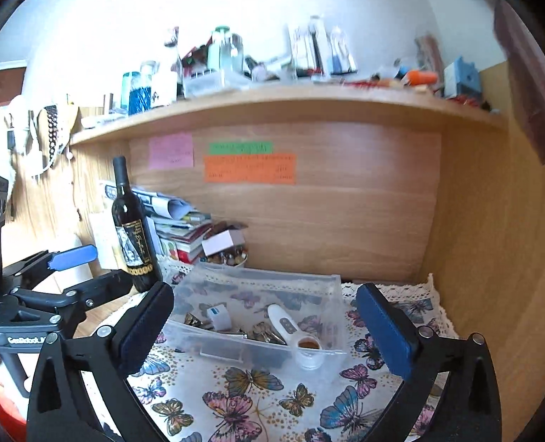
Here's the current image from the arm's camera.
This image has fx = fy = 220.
Q: depth from camera for the spot at pixel (133, 130)
(Unit: centimeters) Return JSON.
A: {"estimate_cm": 31.8}
Q: Next, the distance between the spot at pixel (133, 130) and the spot at pixel (270, 154). (Unit: centimeters) Return JSON.
A: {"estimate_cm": 27.7}
Q: Not the pixel distance, the real one: how far is the spot at pixel (254, 240) from the spot at pixel (363, 383) (centimeters)? Return JSON.
A: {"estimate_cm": 37.8}
